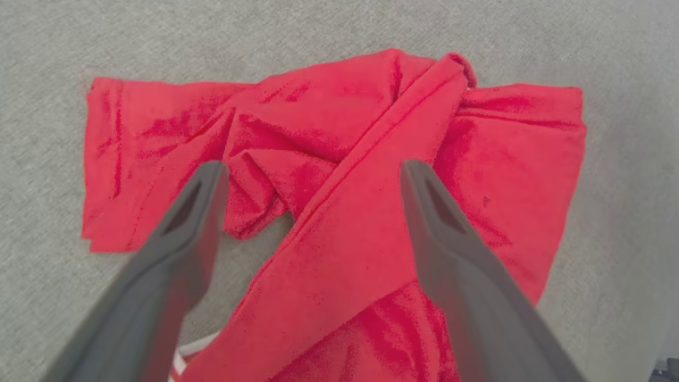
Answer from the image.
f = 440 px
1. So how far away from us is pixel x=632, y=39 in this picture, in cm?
35.6 cm
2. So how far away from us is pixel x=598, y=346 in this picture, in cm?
26.6 cm
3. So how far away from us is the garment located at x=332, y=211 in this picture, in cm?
19.2 cm
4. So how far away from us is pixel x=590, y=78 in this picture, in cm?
32.4 cm
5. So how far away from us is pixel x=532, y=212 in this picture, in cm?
20.6 cm
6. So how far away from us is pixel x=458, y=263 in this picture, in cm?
7.7 cm
